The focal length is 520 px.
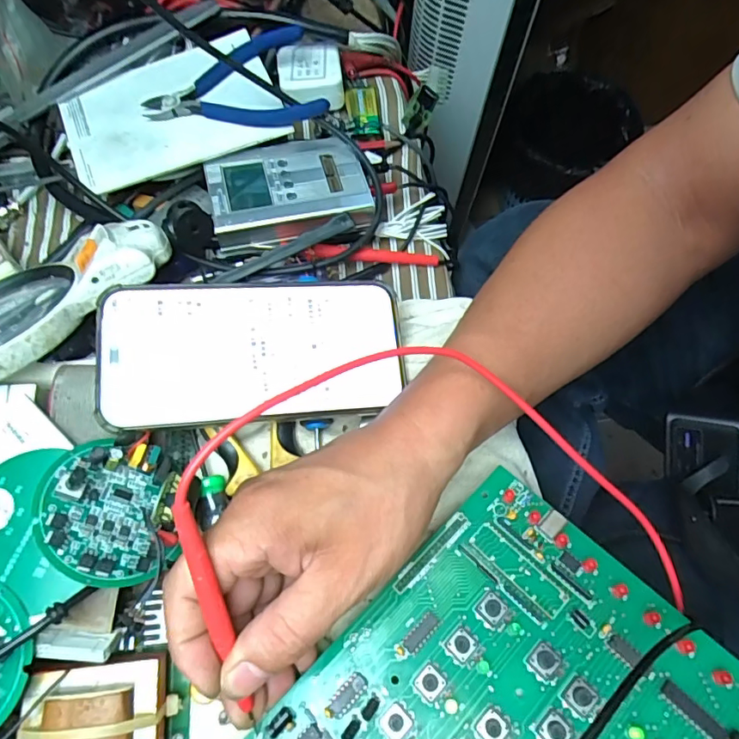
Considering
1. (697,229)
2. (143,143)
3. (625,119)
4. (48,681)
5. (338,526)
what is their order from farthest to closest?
(625,119)
(143,143)
(697,229)
(48,681)
(338,526)

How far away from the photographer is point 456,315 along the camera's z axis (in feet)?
1.114

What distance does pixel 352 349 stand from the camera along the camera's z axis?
0.979 ft

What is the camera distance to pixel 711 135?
270mm

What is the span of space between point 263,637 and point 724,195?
30.9 centimetres

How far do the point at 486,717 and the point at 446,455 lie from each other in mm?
114

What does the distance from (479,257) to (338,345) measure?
15.3 cm

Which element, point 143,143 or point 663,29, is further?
point 663,29

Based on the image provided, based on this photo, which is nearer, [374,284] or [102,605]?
[102,605]

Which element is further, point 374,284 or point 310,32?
point 310,32

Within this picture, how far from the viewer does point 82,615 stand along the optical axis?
0.793 feet

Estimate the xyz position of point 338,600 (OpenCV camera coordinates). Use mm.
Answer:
(-13, 93, 210)

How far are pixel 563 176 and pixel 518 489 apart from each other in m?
0.845

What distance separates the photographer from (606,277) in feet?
0.930

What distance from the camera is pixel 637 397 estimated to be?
1.360 feet

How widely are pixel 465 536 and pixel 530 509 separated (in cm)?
3.7

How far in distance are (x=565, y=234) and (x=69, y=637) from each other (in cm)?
31.9

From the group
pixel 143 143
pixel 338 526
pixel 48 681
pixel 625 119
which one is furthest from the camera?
pixel 625 119

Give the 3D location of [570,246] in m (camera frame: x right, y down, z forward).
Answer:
(0.110, -0.068, 0.285)

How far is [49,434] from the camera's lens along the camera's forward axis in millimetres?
260

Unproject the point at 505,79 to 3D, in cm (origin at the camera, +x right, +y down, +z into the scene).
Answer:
(17.4, -37.1, 66.6)

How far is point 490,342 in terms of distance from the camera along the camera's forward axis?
0.859 feet

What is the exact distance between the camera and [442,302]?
13.60 inches
